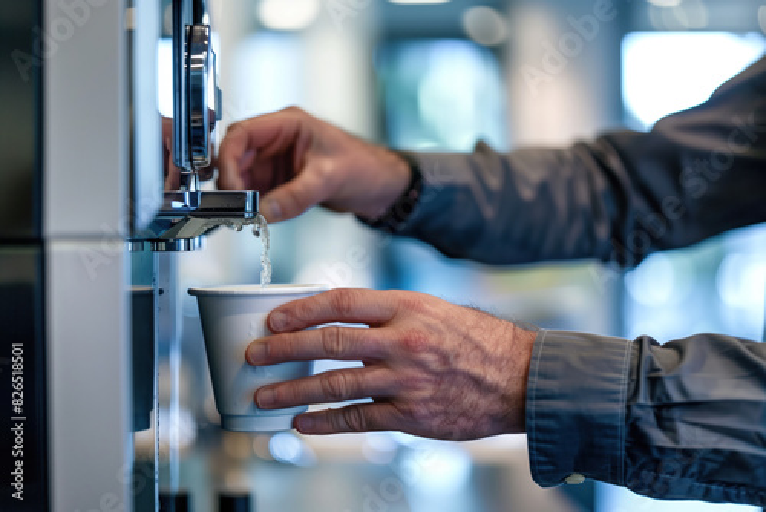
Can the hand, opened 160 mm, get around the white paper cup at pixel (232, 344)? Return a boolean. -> true
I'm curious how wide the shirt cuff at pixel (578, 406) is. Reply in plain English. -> 65 mm or so.
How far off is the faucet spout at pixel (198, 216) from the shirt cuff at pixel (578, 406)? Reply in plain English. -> Best guess: 281 mm.
